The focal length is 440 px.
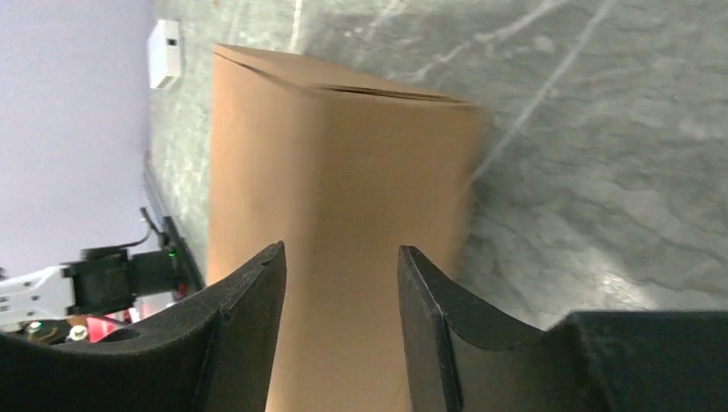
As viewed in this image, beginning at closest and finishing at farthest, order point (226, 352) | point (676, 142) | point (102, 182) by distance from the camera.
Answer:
point (226, 352) → point (676, 142) → point (102, 182)

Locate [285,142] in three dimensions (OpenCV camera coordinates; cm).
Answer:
(-3.2, -2.6, 18.0)

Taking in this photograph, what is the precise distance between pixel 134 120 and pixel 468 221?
0.757m

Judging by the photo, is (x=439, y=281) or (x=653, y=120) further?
(x=653, y=120)

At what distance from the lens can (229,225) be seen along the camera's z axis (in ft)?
0.899

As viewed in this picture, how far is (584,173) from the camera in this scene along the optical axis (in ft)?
0.507

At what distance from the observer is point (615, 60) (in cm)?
14.3

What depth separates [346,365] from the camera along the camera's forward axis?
198mm

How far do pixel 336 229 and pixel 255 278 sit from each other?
67 mm

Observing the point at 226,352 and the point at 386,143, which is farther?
the point at 386,143

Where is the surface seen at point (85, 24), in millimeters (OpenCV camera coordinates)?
(-431, -280, 665)

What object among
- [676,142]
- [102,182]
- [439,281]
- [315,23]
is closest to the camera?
[439,281]

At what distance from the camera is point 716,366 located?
0.032 meters

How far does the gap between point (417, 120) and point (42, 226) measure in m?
0.867

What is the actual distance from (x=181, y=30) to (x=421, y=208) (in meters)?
0.503

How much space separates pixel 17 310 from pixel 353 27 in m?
0.502

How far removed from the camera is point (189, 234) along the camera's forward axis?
60.9 cm

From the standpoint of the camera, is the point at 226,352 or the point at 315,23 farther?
the point at 315,23

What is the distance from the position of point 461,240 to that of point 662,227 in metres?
0.083

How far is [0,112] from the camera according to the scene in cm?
66.4

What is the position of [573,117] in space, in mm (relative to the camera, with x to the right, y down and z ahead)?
(74, -31, 156)

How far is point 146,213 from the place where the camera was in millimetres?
814

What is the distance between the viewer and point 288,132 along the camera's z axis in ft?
0.577
